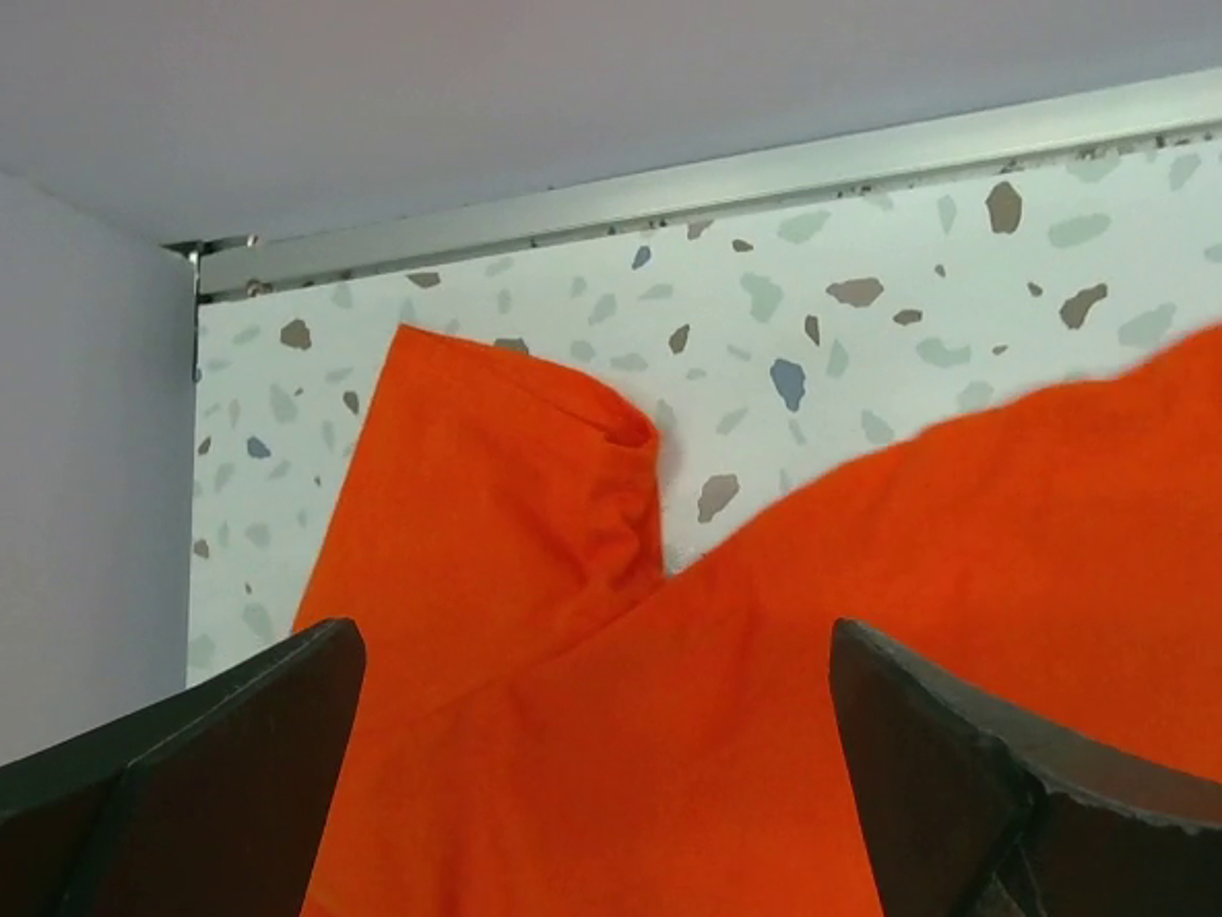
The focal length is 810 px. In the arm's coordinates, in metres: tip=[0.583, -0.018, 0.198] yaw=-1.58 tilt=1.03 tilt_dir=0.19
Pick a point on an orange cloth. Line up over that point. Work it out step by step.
Orange cloth: pixel (593, 796)
Spot straight below the gripper: (747, 633)
Offset right in the image ≈ -0.061 m
Offset up in the image ≈ -0.064 m
Image right, in the arm's axes = (cos(yaw), sin(yaw)) = (cos(-1.58), sin(-1.58)) = (-0.009, -1.000)
Image up, in the arm's axes = (-sin(yaw), cos(yaw)) = (1.000, -0.009)
Move = offset right · image right + offset up · image up = -0.061 · (-0.009, -1.000) + (-0.064) · (1.000, -0.009) = (-0.063, 0.062) m
New position = tip + move = (0.583, -0.018) + (-0.063, 0.062) = (0.520, 0.044) m
Length of the move = √((-0.063)² + 0.062²) = 0.088 m
Lined up before the move (within 0.02 m)? 0.088 ≥ 0.02, so no
